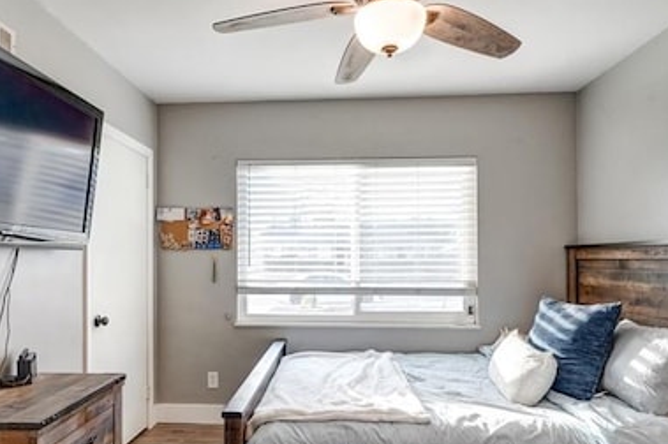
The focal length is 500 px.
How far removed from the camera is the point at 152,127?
3.83 m

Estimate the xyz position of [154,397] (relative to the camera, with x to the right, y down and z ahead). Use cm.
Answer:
(-138, 135, 370)

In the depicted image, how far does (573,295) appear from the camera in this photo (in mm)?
3643

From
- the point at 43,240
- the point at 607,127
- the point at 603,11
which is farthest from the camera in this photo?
the point at 607,127

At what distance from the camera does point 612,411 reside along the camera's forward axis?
87.0 inches

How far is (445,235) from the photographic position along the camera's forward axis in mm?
3809

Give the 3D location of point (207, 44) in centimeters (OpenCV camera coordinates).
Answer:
(-72, -99, 287)

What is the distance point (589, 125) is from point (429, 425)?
8.54ft

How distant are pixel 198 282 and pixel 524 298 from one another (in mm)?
2465

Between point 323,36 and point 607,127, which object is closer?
point 323,36

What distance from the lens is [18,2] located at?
224 cm

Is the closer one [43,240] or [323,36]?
[43,240]

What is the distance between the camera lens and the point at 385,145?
3858mm

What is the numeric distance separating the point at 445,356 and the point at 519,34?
205 centimetres

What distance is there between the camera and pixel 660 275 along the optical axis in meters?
2.79

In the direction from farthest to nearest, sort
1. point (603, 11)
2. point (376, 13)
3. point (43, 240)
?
point (603, 11)
point (43, 240)
point (376, 13)

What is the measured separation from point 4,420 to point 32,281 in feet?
2.84

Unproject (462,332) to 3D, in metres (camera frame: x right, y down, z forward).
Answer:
(0.95, 0.83, 3.73)

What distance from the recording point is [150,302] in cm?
368

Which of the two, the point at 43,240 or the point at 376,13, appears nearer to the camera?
the point at 376,13

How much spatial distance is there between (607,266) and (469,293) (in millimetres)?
911

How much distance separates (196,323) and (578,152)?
313 centimetres

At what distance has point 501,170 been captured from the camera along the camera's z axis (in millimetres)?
3828
